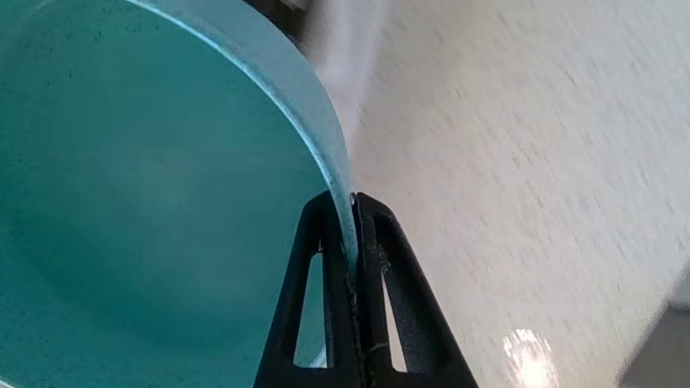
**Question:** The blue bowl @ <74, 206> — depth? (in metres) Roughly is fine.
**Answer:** 0.17 metres.

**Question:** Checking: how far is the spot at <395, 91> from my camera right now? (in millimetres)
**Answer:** 373 millimetres.

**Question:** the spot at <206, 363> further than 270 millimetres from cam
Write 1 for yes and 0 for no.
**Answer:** 0

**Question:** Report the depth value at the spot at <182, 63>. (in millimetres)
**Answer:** 145 millimetres.

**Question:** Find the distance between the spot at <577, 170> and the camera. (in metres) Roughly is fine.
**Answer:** 0.38 metres.

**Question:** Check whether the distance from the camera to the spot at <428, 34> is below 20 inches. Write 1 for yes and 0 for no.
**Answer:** 1

